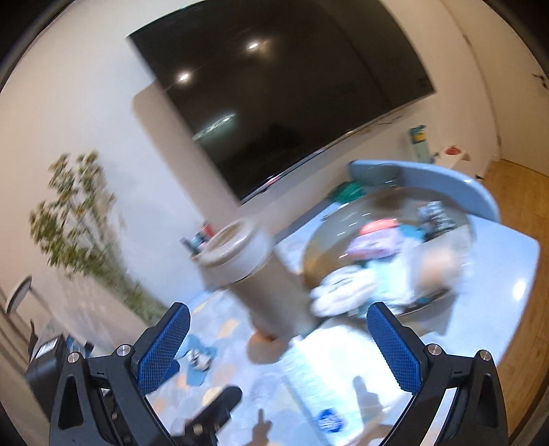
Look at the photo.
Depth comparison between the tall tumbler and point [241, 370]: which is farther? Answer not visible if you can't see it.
point [241, 370]
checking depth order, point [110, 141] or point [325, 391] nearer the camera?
point [325, 391]
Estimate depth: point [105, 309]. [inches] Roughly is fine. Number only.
19
